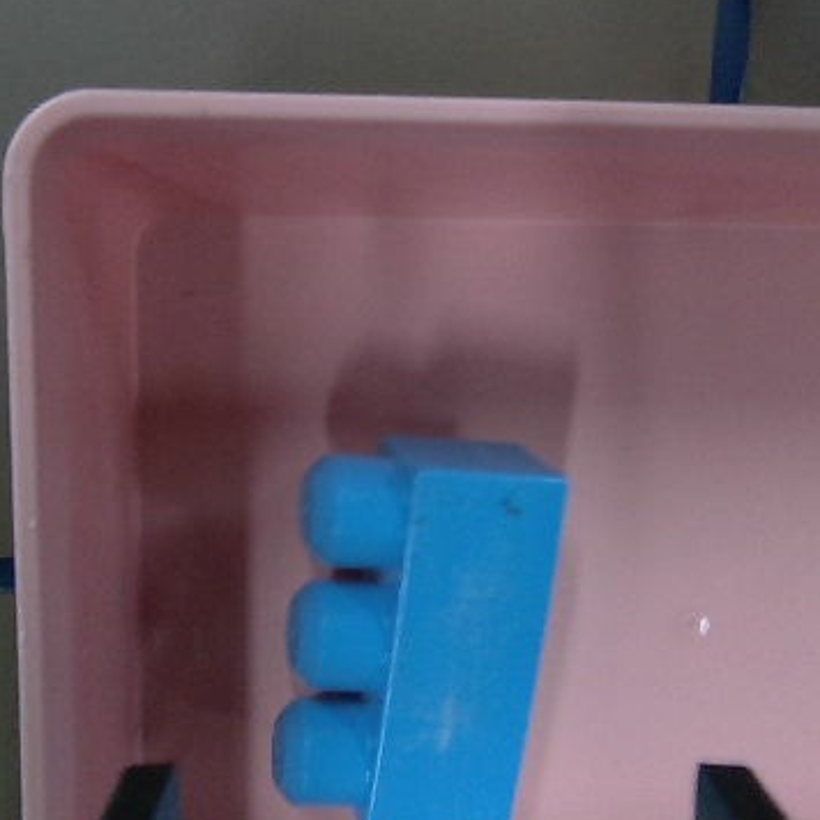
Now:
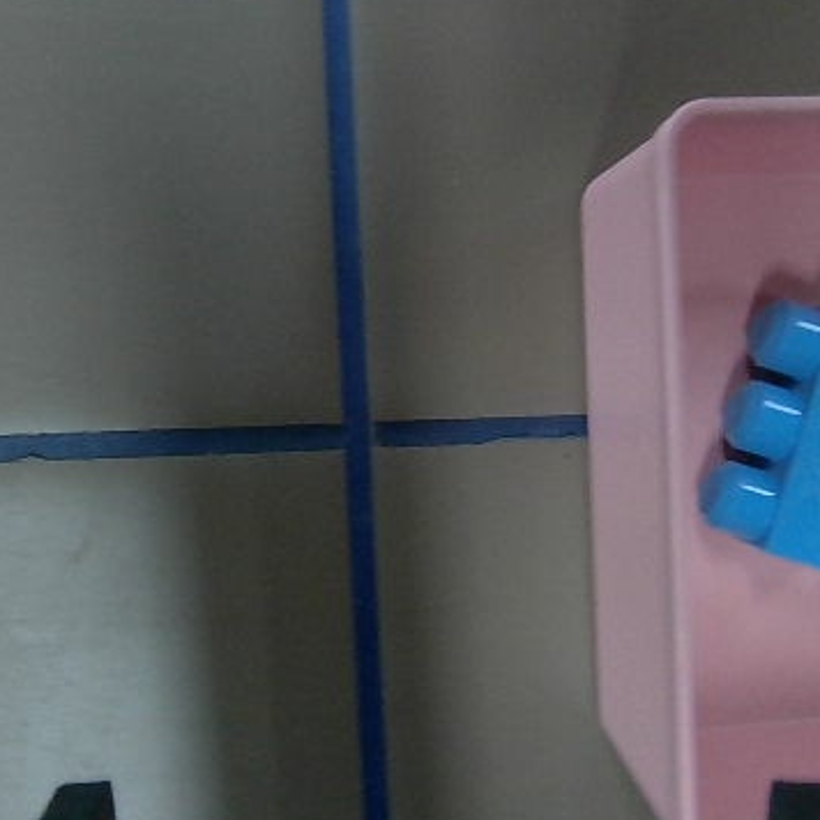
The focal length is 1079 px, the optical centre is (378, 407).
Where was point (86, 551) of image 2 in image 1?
out of view
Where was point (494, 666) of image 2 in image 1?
out of view
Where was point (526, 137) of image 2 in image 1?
hidden
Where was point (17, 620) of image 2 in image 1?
out of view
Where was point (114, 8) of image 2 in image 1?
out of view
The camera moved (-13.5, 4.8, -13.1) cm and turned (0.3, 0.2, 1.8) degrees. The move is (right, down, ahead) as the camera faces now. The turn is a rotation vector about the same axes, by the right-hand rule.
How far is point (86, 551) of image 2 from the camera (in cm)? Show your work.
Match in image 1: out of view, so can't triangulate
Depth by eye ≈ 41.6 cm
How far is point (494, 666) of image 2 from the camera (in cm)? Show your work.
Match in image 1: out of view, so can't triangulate
Depth by eye ≈ 44.2 cm
